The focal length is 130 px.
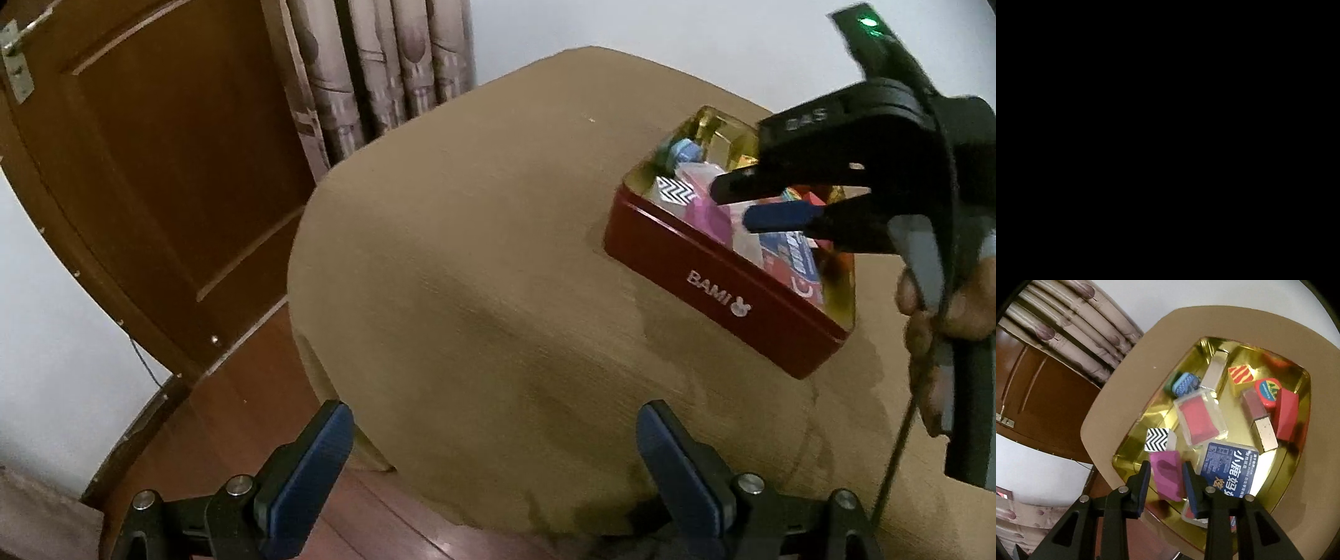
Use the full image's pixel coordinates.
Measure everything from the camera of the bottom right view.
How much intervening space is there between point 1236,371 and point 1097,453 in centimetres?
29.7

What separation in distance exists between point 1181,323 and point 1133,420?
293 millimetres

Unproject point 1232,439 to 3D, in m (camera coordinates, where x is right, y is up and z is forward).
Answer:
(0.083, -0.014, 0.150)

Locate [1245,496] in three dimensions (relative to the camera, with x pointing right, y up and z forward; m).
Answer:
(0.051, -0.043, 0.065)

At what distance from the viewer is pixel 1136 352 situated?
0.312 m

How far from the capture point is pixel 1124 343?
0.582m

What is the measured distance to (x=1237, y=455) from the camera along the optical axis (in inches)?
4.94

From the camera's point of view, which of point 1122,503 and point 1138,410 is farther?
point 1138,410

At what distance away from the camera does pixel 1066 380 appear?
58.2 centimetres

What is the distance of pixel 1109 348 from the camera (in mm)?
560

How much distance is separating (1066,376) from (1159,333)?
0.637 meters

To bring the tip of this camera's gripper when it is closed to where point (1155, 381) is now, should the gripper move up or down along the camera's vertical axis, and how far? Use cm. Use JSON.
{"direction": "up", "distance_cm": 12.3}

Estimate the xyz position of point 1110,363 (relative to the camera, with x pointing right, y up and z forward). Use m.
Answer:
(-0.296, 0.349, 0.608)

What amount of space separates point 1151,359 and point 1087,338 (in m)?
0.478

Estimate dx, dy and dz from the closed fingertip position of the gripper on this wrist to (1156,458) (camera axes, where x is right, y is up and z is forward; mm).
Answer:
(-11, 4, 8)

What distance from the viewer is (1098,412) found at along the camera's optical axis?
0.979 ft

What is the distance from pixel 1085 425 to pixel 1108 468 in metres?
0.166

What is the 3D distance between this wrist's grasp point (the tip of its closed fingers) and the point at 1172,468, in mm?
8

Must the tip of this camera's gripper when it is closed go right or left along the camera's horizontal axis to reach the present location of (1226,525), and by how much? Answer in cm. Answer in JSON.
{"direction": "right", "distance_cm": 2.8}

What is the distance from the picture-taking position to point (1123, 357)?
2.138 ft

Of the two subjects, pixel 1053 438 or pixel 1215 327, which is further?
pixel 1053 438

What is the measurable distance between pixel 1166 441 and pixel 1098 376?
2.109 feet

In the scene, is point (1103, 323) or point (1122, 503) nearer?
point (1122, 503)

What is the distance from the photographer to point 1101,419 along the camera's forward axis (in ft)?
0.918

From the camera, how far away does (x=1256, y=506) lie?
5.4cm

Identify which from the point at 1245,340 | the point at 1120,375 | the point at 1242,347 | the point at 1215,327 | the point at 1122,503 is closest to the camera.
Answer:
the point at 1122,503

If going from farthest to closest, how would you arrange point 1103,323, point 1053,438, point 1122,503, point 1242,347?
point 1053,438 > point 1103,323 > point 1242,347 > point 1122,503
